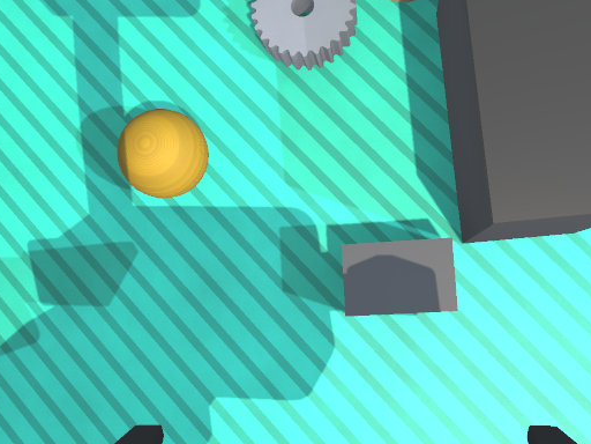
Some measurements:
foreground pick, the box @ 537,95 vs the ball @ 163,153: box
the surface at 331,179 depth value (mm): 313
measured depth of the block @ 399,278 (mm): 267
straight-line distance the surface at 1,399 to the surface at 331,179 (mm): 229
